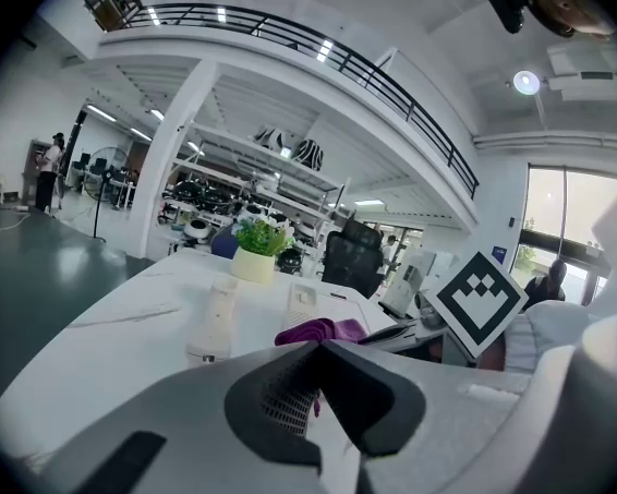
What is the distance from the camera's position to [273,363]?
7.5 cm

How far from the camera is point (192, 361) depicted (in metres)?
0.128

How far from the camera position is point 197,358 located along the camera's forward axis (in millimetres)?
127

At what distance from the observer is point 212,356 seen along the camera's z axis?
131 mm

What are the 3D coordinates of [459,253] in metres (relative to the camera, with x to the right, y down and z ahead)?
(3.286, 0.101, 2.793)

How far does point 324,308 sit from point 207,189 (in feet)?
6.483

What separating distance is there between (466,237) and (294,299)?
4.271 m

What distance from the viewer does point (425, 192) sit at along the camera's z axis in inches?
111.46

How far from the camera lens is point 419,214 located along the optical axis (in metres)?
3.966

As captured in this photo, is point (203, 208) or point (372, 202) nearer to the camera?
point (203, 208)

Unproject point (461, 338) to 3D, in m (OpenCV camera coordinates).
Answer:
(0.109, 0.065, 0.080)

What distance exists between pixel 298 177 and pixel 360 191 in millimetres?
2338

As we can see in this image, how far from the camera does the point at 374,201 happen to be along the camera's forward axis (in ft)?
13.304

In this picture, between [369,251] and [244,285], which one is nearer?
[244,285]

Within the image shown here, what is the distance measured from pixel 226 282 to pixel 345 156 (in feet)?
11.320

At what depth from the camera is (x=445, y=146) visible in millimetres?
2310

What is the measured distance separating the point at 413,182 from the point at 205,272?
3.345 metres

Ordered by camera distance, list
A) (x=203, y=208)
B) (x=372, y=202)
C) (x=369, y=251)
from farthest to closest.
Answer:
1. (x=372, y=202)
2. (x=203, y=208)
3. (x=369, y=251)

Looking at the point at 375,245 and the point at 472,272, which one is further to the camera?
the point at 375,245

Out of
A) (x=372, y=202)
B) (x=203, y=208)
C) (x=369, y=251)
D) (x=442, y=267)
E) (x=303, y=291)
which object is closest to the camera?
(x=303, y=291)

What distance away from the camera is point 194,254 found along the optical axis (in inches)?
18.45

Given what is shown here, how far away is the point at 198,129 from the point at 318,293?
2127 millimetres

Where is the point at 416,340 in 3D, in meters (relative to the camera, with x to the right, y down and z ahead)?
(0.090, 0.078, 0.108)
